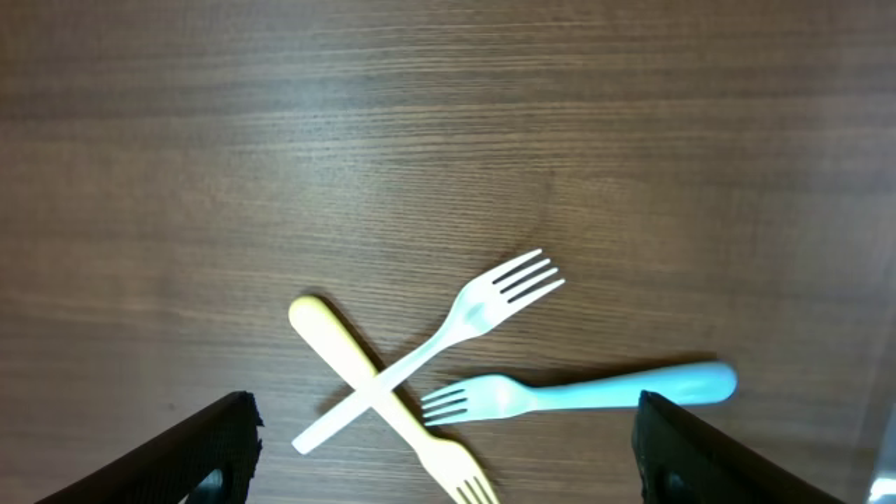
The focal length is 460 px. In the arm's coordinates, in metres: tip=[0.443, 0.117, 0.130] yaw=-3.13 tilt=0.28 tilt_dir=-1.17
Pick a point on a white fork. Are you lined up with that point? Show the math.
White fork: at (496, 294)
Spot straight below the gripper: (478, 265)
Offset right in the image ≈ 0.010 m
Offset up in the image ≈ -0.014 m
Image right, in the arm's axes = (cos(yaw), sin(yaw)) = (cos(-3.13), sin(-3.13)) = (-1.000, -0.012)
Image up, in the arm's axes = (-sin(yaw), cos(yaw)) = (0.012, -1.000)
Move = offset right × image right + offset up × image up = 0.010 × (-1.000, -0.012) + (-0.014) × (0.012, -1.000) = (-0.010, 0.014) m
New position = tip + move = (0.443, 0.117) + (-0.010, 0.014) = (0.433, 0.131) m
Length of the move = √((-0.010)² + 0.014²) = 0.017 m
Lined up (within 0.02 m)? 0.017 < 0.02, so yes
